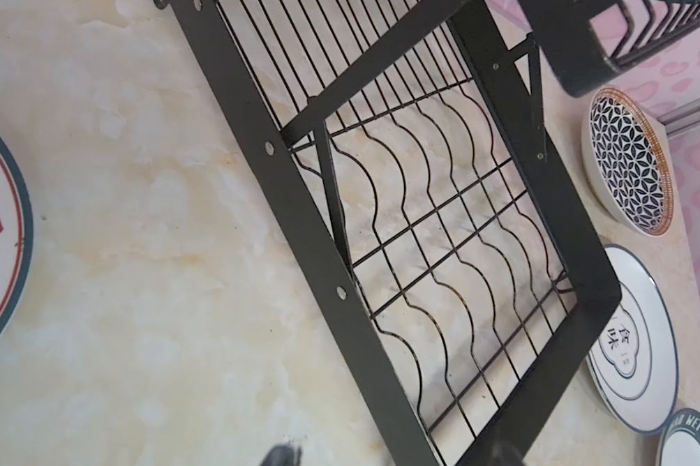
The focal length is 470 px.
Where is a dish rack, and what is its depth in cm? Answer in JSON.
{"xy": [362, 70], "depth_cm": 22.5}
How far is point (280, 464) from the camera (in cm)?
8.7
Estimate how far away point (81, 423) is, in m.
0.24
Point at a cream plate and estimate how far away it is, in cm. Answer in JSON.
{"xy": [632, 357], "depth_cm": 55.5}
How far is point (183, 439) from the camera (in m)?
0.27
